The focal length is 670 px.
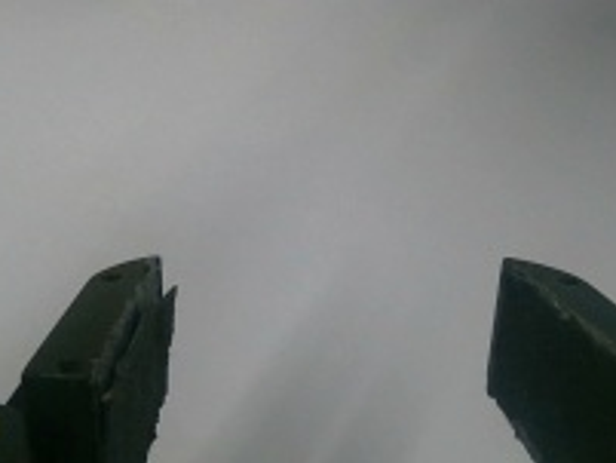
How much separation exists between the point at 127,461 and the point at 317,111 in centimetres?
18.6

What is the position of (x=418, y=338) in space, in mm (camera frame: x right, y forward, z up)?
(33, 199, -32)

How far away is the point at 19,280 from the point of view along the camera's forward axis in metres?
0.188

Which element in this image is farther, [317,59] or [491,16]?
[491,16]

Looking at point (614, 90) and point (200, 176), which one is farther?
point (614, 90)

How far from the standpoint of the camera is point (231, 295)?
0.197 m

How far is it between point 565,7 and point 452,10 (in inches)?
2.18

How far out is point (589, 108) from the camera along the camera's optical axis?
0.895ft

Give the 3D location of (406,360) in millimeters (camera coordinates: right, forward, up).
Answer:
(28, 194, -38)

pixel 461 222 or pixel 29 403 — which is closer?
pixel 29 403

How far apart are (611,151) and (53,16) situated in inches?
8.63

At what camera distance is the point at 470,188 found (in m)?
0.237

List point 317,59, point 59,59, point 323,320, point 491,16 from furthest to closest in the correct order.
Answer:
point 491,16 → point 317,59 → point 59,59 → point 323,320

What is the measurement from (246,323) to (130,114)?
9.0 centimetres

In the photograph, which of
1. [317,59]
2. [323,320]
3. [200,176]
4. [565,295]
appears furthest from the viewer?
[317,59]

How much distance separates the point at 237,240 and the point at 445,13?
152 mm

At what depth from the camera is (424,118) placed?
25.4 centimetres

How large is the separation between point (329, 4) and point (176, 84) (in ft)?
0.267

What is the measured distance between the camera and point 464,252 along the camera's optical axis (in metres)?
0.220

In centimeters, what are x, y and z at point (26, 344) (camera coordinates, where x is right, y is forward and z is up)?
(-7.7, 17.7, -3.1)

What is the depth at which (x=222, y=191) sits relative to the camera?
0.219 m

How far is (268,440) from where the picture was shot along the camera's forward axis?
0.567 ft

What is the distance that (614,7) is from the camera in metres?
0.317
